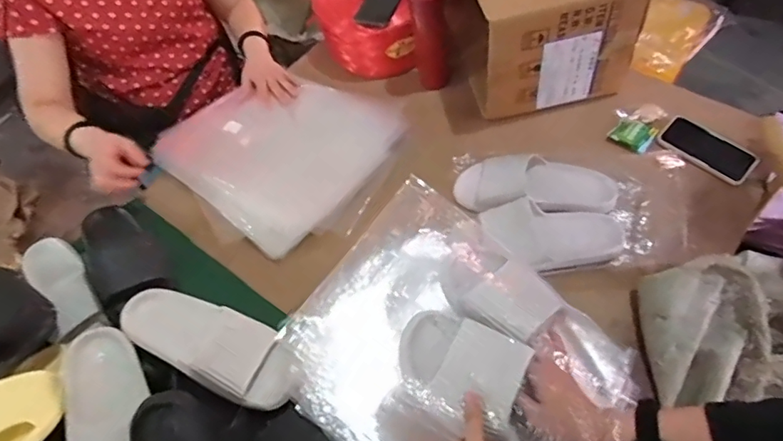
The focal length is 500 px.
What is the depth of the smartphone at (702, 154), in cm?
92.3
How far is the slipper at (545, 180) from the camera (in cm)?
87.5
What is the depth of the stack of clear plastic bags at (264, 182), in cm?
96.5
